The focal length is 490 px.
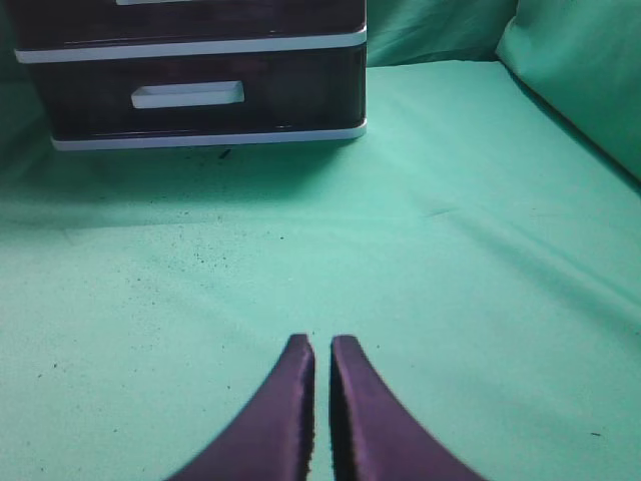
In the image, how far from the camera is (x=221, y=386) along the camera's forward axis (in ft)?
0.858

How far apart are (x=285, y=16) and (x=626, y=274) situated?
1.060ft

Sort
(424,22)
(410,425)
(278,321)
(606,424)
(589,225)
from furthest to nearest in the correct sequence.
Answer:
(424,22) > (589,225) > (278,321) > (606,424) > (410,425)

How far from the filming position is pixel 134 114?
18.89 inches

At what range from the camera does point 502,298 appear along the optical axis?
0.297 meters

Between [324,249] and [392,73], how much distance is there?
0.351 meters

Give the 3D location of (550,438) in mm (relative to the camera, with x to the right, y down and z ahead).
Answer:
(104, 98, 226)

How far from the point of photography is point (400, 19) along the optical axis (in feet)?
2.087

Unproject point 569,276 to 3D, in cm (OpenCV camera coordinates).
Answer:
(15.3, 3.3, 30.7)

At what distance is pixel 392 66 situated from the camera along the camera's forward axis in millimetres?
670

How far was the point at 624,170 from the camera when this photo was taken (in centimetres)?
39.9

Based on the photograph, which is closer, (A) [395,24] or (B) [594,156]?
(B) [594,156]

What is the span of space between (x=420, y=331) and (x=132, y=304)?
181 mm

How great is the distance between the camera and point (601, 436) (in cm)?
22.4

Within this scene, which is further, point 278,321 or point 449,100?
point 449,100

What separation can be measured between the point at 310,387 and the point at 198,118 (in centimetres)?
42.2

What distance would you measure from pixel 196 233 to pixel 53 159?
8.65 inches

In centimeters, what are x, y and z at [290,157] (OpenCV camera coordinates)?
(-3.0, -6.1, 46.0)

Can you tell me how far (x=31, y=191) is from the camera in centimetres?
44.1

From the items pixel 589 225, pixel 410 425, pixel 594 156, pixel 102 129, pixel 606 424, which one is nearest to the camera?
pixel 410 425

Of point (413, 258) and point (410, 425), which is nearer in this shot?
point (410, 425)

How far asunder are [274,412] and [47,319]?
284 mm

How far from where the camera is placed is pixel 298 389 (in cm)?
8.8
